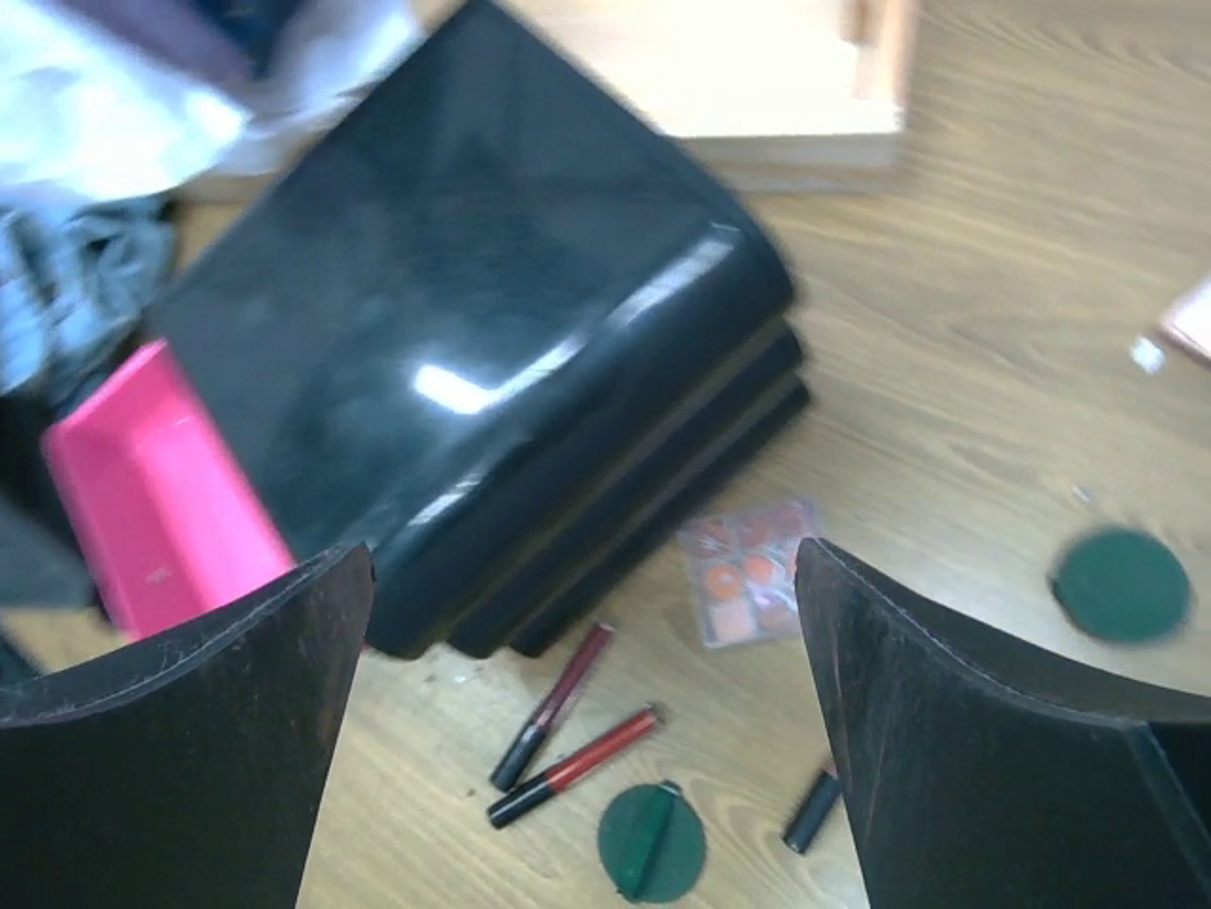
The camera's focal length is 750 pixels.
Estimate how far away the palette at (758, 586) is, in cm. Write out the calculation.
Physical span ≈ 6.5 cm
Opposite edges: (743, 511), (769, 639)
Apparent span = √((769 − 743)² + (639 − 511)²) = 131 px
Distance from the camera = focal length × physical span ÷ apparent span = 750 × 6.5 ÷ 131 = 37.2 cm
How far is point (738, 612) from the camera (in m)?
0.376
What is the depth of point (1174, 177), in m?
0.371
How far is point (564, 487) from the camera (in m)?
0.249
